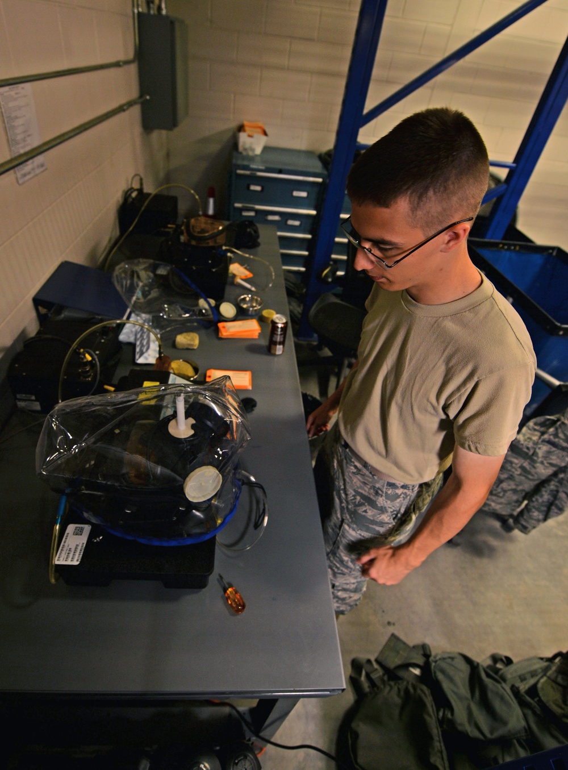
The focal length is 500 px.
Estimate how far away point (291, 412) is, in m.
1.173
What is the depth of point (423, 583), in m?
1.528
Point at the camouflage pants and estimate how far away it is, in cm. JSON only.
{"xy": [360, 514], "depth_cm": 106.7}
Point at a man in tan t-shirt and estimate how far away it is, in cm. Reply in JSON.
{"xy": [418, 359], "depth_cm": 84.0}
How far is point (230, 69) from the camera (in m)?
2.532
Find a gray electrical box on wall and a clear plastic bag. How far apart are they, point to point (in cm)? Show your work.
Gray electrical box on wall: pixel (162, 70), depth ~ 203.5 cm
Clear plastic bag: pixel (147, 460), depth ~ 77.8 cm
Gap across the image ~ 142.7 cm
Depth gap = 203.5 - 77.8 = 125.7 cm
Total distance = sqrt(gap across the image**2 + depth gap**2) = sqrt(142.7**2 + 125.7**2) = 190.2 cm
